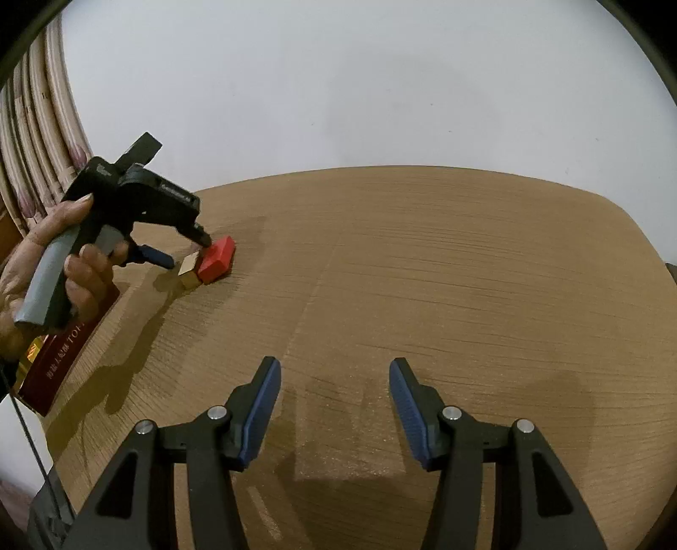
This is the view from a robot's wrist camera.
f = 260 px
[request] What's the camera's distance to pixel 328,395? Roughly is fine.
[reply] approximately 131 mm
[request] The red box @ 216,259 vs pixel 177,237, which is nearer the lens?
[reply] the red box @ 216,259
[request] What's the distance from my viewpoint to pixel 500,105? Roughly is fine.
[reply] approximately 250 mm
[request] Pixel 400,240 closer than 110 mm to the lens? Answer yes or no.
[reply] no
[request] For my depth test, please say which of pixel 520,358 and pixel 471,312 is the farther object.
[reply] pixel 471,312
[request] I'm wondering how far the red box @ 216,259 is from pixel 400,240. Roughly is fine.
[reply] approximately 168 mm
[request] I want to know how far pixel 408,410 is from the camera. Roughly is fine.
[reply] approximately 84 mm
